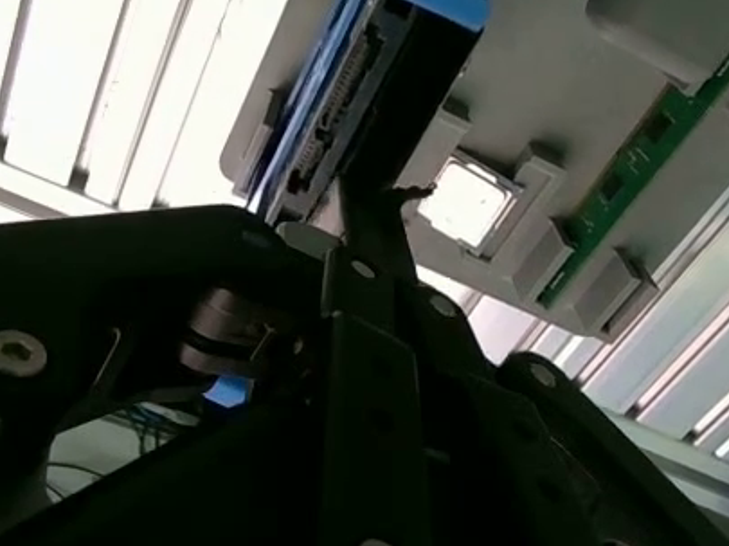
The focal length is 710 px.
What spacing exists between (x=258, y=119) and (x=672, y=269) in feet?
0.685

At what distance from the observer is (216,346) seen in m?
0.108

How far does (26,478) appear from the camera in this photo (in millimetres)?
72

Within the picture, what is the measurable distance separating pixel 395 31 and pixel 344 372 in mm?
83

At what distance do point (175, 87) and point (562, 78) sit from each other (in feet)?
0.533

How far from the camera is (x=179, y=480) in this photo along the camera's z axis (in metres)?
0.071

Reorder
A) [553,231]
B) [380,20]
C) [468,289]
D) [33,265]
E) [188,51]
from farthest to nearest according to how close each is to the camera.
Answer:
[468,289]
[553,231]
[188,51]
[380,20]
[33,265]

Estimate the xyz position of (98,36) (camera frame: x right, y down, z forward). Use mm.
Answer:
(-113, -100, 291)

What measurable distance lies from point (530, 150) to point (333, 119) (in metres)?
0.174

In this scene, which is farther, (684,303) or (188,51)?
(684,303)

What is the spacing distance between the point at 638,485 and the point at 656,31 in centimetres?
9.7

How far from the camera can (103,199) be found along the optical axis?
0.332 m

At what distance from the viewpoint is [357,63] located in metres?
0.148

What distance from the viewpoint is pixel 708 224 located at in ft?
1.117

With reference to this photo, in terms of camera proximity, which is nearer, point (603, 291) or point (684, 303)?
point (603, 291)

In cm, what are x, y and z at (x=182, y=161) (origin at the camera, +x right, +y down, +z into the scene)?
(-8.4, -5.1, 32.2)

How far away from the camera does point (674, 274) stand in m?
0.355

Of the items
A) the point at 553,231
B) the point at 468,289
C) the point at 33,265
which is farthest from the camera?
the point at 468,289

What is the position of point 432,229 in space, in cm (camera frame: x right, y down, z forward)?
(3.1, -2.0, 33.1)

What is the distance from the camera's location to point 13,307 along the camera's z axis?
0.077m

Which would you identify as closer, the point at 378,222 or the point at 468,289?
the point at 378,222

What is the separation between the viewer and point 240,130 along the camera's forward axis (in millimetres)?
307

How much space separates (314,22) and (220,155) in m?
0.072
